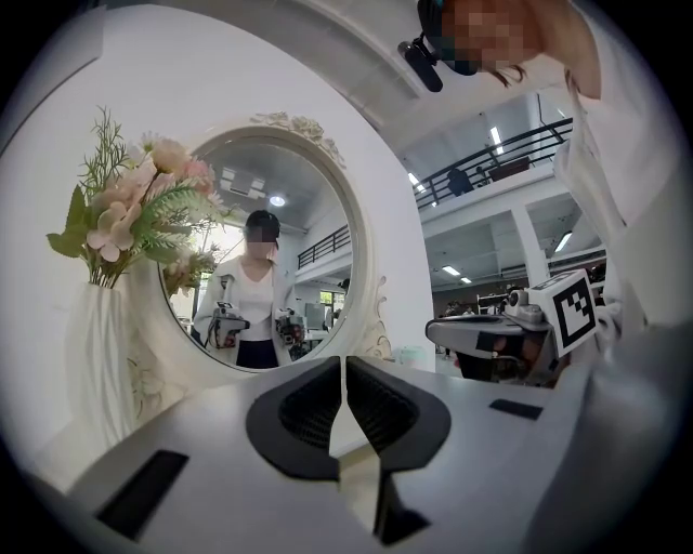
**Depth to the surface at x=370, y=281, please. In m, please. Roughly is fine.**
Roughly 0.44 metres from the viewpoint.

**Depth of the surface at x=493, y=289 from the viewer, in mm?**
4125 millimetres from the camera.

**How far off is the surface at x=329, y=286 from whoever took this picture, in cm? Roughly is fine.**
Estimated at 42 centimetres.

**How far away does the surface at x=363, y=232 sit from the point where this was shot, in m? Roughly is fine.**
0.47 metres.

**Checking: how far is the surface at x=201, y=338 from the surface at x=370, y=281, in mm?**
It comes to 395 millimetres.

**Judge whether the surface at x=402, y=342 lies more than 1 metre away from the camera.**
No

